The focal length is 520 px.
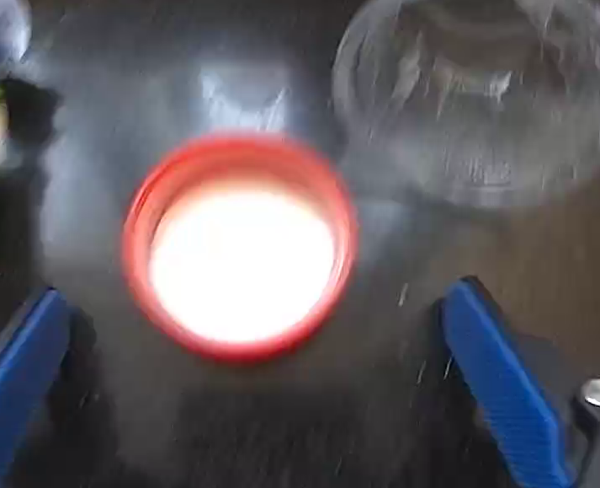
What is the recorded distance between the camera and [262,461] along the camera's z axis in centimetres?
11.4

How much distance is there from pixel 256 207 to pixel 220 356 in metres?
0.04

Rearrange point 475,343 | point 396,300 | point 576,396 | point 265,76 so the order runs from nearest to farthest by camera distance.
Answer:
point 576,396 < point 475,343 < point 396,300 < point 265,76

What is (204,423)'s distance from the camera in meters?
0.12

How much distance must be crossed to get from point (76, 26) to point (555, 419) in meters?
0.18

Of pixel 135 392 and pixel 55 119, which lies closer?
pixel 135 392

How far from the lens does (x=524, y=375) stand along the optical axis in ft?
0.28

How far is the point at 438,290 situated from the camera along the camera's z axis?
13.1cm

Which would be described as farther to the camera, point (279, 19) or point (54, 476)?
point (279, 19)

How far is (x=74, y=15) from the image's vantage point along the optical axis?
0.16m

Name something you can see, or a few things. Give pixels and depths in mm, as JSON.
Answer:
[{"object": "red lid", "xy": [240, 249], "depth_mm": 122}]

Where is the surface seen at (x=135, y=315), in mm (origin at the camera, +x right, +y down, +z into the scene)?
(-40, 19, 124)

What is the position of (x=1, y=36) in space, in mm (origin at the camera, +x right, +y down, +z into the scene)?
(-86, -57, 123)

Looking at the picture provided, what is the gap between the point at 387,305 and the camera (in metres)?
0.13

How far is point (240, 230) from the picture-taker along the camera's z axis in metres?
0.12

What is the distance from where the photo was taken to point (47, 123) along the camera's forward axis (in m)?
0.14

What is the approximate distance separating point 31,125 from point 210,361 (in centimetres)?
9.0

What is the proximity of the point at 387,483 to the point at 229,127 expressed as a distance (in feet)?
0.34
